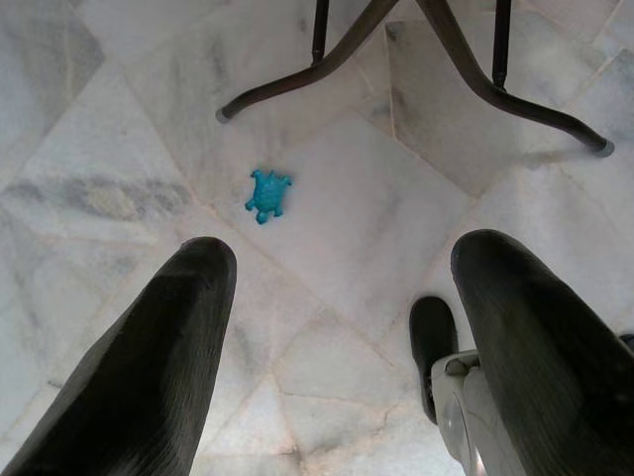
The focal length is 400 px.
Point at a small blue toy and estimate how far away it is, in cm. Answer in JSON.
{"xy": [268, 194], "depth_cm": 68.5}
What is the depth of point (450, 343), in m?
0.597
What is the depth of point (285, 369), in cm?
66.7
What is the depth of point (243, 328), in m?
0.682
